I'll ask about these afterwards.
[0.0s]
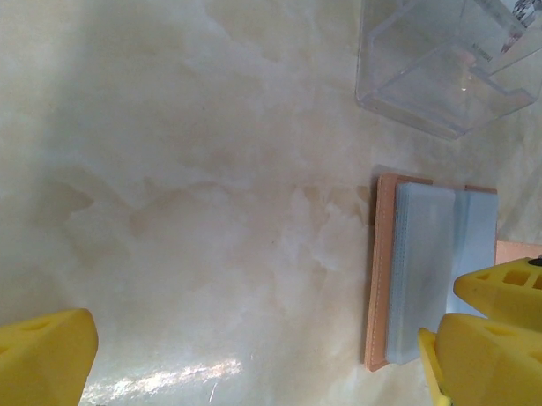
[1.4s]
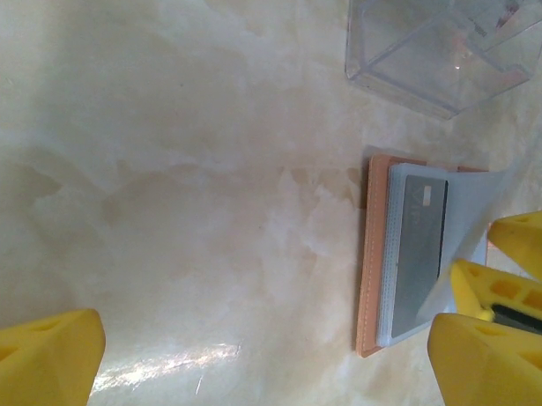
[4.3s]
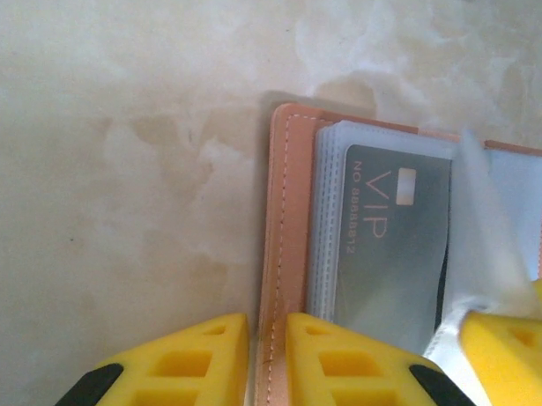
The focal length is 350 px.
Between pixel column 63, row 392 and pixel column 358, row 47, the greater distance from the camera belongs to pixel column 358, row 47.
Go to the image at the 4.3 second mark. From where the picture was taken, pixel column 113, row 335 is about 76 mm away.
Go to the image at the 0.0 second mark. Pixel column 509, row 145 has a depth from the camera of 301 mm.
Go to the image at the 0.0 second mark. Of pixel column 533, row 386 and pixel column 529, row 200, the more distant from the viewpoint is pixel column 529, row 200.
